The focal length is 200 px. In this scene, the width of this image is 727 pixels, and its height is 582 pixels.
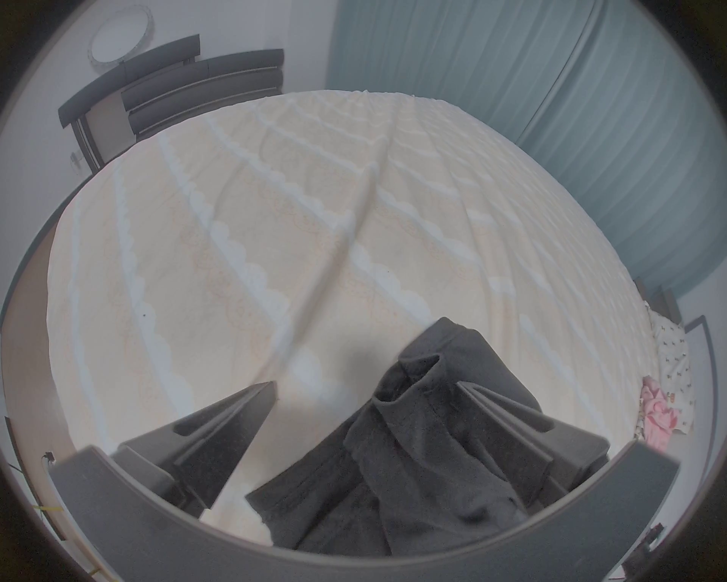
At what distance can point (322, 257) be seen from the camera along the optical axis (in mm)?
136

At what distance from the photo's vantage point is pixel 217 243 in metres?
0.12

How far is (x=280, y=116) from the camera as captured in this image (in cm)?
24.2

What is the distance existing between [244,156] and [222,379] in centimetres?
23.5

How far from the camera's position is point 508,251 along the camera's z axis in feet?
0.61

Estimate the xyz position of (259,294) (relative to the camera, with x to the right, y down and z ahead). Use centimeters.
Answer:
(-6.4, 0.2, 11.5)

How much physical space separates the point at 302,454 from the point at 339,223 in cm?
15.7

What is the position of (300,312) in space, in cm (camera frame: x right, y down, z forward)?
(-3.7, 1.3, 11.5)

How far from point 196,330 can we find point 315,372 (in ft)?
0.25

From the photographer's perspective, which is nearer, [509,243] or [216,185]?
[216,185]

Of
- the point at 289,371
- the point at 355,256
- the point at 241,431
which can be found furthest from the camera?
the point at 355,256

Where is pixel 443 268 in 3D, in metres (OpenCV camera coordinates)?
(0.067, -0.018, 0.154)

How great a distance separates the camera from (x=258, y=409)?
0.08m

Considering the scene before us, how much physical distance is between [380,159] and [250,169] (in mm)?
150

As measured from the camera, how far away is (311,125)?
0.803 feet

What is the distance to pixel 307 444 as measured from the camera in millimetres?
84

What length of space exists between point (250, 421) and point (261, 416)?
0.40 inches

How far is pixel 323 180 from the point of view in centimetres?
18.1

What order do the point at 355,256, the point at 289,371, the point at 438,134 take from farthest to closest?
the point at 438,134, the point at 355,256, the point at 289,371

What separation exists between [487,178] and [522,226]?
0.356ft

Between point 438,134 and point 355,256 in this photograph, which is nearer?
point 355,256

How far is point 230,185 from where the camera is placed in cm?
15.5

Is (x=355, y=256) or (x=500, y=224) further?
(x=500, y=224)
